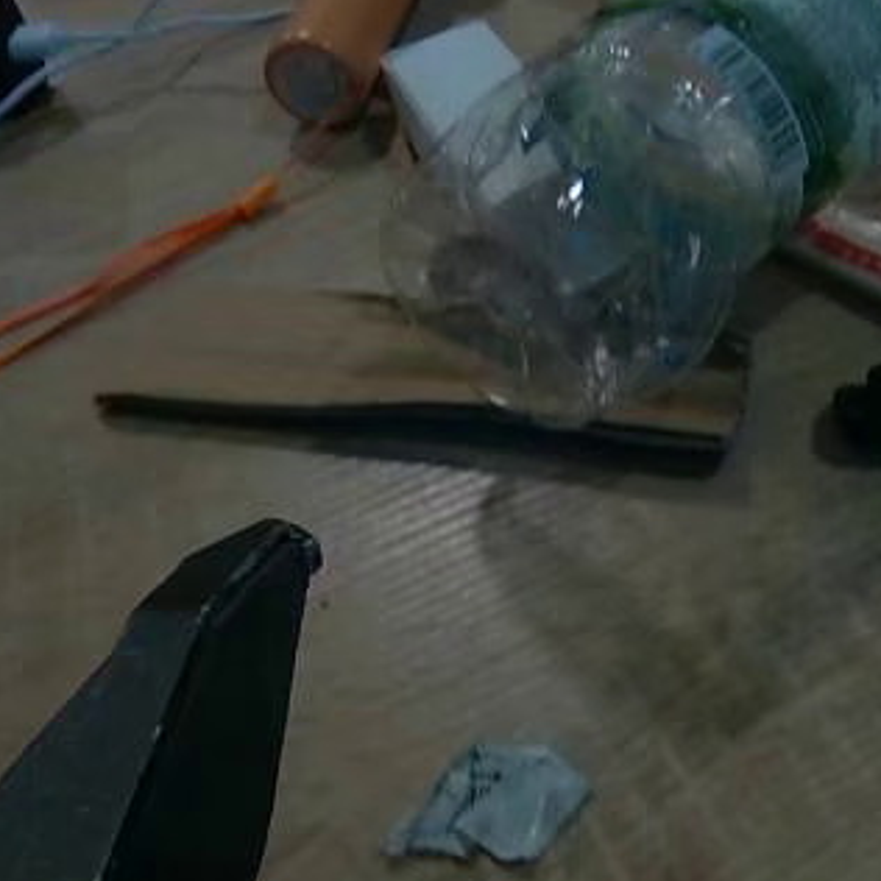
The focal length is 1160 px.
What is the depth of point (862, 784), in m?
0.214
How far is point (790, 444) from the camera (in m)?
0.275
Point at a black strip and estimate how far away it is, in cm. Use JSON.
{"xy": [422, 422], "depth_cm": 29.0}
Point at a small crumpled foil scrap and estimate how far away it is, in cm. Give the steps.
Pixel: (492, 798)
Endpoints: (485, 858), (493, 741)
Span in the image = √((493 - 485)² + (858 - 741)²) = 117 px
Real span ≈ 2.2 cm
Depth = focal length · real span / span in the image = 1160 · 2.2 / 117 = 21.8 cm
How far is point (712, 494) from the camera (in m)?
0.267
